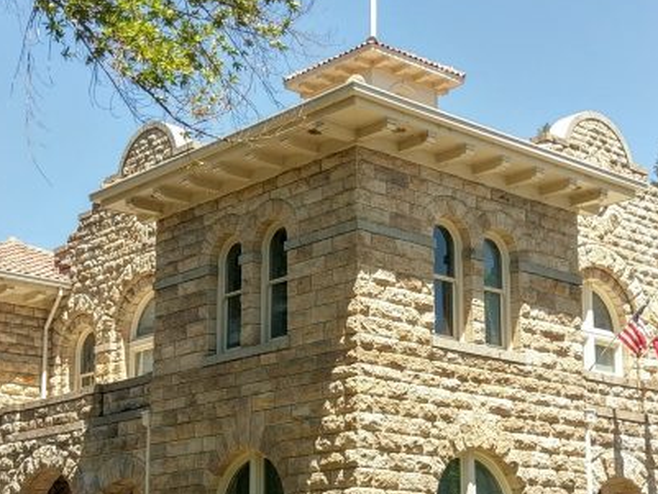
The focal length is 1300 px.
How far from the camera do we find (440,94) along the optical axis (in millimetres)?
27512

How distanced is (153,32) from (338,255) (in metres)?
7.06

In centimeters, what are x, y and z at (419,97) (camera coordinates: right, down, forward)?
(186, -307, 2675)

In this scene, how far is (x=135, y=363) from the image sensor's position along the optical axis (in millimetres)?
26111

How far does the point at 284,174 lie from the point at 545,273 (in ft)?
14.8

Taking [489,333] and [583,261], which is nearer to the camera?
[489,333]

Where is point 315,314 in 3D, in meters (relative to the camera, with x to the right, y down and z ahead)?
(-0.18, 0.97, 18.82)

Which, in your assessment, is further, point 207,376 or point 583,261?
point 583,261

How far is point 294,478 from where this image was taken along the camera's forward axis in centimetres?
1858

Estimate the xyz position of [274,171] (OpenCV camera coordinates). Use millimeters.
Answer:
(-818, -1151, 20010)

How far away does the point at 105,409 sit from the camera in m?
23.2

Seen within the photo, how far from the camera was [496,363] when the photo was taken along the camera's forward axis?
19759mm

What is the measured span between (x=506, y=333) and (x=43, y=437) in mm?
9510

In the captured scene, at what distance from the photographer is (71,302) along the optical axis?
27974 millimetres

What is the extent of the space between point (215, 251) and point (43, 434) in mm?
6133

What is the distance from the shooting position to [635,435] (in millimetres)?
22075

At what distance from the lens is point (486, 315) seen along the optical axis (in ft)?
66.0

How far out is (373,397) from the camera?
59.2ft

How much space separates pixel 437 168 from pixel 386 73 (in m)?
7.40

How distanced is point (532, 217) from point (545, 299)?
53.2 inches
